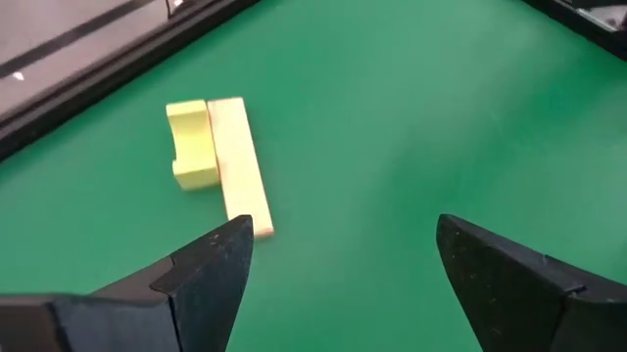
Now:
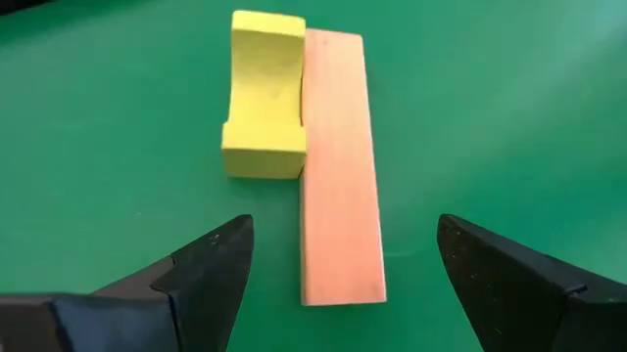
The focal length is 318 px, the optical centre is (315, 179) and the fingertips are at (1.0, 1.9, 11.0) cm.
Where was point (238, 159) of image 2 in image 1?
[185, 179]
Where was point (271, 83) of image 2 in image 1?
[195, 136]
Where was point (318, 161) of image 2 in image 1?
[227, 171]
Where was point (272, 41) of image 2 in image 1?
[190, 116]
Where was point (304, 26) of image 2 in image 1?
[204, 104]
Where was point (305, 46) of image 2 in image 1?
[208, 112]
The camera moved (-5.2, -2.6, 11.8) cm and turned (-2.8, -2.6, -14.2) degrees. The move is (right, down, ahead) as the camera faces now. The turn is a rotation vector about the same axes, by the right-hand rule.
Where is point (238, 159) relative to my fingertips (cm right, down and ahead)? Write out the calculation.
Same point in image 1: (185, 179)
Lens distortion: small
Without the rotation = (185, 179) rotated by (2.8, 2.6, 14.2) degrees = (207, 134)
Parallax in x = 207 − 238 = -31 px
Pixels from centre = 207 − 315 = -108 px
Depth = (focal length × move right − pixels from centre × move ahead) / parallax = (318 × (-5.2) − (-108) × 11.8) / (-31) = (-1653.6 − (-1274.4)) / (-31) = -379.2 / (-31) = 12.2 cm
Right of the camera = (x − centre x) × depth / focal length = (238 − 315) × 12.2 / 318 = -3.0 cm
Down from the camera = (y − centre y) × depth / focal length = (159 − 179) × 12.2 / 318 = -0.8 cm
Offset = (right, down, depth) − fingertips = (-3.0, -0.8, 12.2) − (1.0, 1.9, 11.0) = (-4.0, -2.7, 1.2) cm
If I closed now, would that point be between the fingertips? no
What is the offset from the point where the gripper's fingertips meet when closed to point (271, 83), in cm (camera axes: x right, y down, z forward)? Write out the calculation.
Same point in image 1: (195, 136)
Lens distortion: small
Without the rotation = (195, 136) rotated by (2.8, 2.6, 14.2) degrees = (226, 95)
Parallax in x = 226 − 271 = -45 px
Pixels from centre = 226 − 315 = -89 px
Depth = (focal length × move right − pixels from centre × move ahead) / parallax = (318 × (-5.2) − (-89) × 11.8) / (-45) = (-1653.6 − (-1050.2)) / (-45) = -603.4 / (-45) = 13.4 cm
Right of the camera = (x − centre x) × depth / focal length = (271 − 315) × 13.4 / 318 = -1.9 cm
Down from the camera = (y − centre y) × depth / focal length = (83 − 179) × 13.4 / 318 = -4.0 cm
Offset = (right, down, depth) − fingertips = (-1.9, -4.0, 13.4) − (1.0, 1.9, 11.0) = (-2.9, -5.9, 2.4) cm
If I closed now, would that point be between the fingertips? no
